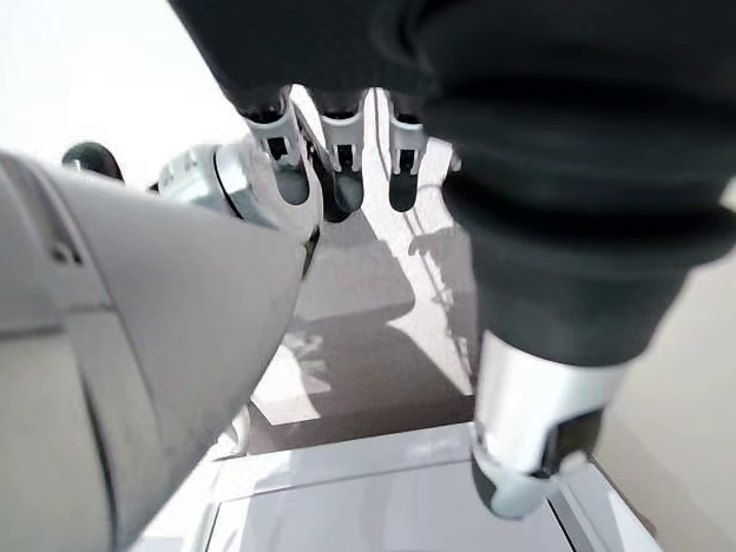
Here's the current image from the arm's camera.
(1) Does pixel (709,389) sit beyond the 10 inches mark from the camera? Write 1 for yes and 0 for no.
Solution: 1
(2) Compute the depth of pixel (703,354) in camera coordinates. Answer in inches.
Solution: Approximately 20.9 inches.
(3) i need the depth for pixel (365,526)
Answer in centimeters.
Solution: Roughly 46.9 centimeters.
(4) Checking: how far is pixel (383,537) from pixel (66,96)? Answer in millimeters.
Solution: roughly 752 millimeters
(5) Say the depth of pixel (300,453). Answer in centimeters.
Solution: I'd estimate 63.5 centimeters.
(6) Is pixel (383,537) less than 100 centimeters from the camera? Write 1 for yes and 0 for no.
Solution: 1
